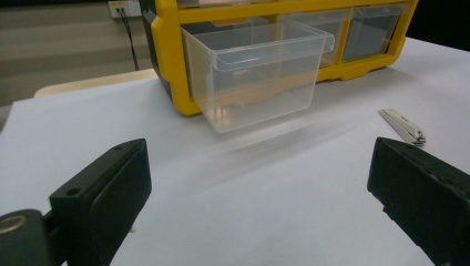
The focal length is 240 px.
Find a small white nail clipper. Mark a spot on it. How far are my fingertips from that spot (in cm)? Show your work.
Where the fingertips would meet: pixel (255, 149), depth ≈ 11.4 cm
Small white nail clipper: pixel (404, 126), depth ≈ 26.8 cm
Ahead = object depth - fingertip depth = 26.8 - 11.4 = 15.4 cm
Right of the fingertips ≈ 18.0 cm
Down from the fingertips ≈ -1.4 cm
Straight-line distance = sqrt(ahead^2 + right^2 + down^2) = sqrt(15.4^2 + 18.0^2 + (-1.4)^2) = 23.7 cm
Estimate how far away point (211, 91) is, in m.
0.210
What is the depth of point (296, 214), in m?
0.188
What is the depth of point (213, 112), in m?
0.220
